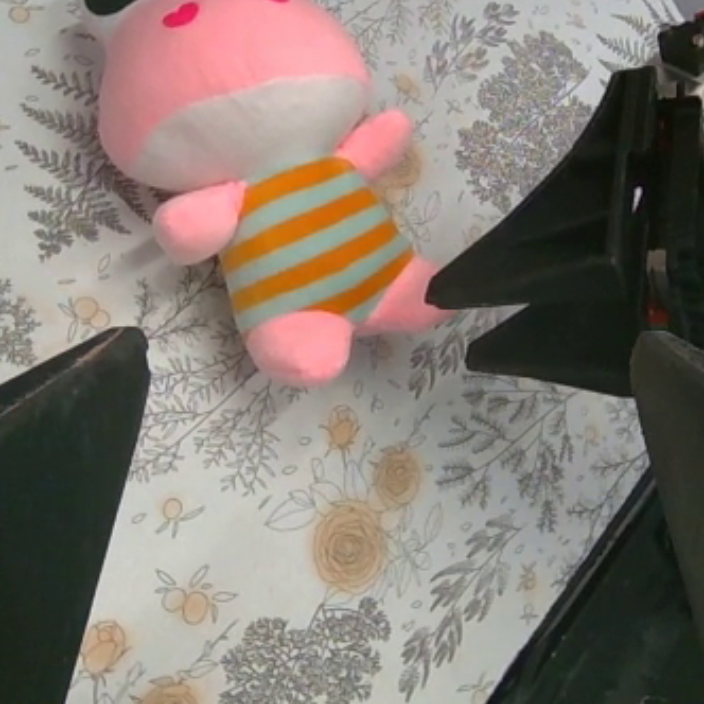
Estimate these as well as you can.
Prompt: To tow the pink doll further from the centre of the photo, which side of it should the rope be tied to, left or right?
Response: left

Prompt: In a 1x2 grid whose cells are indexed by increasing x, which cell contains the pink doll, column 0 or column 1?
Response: column 0

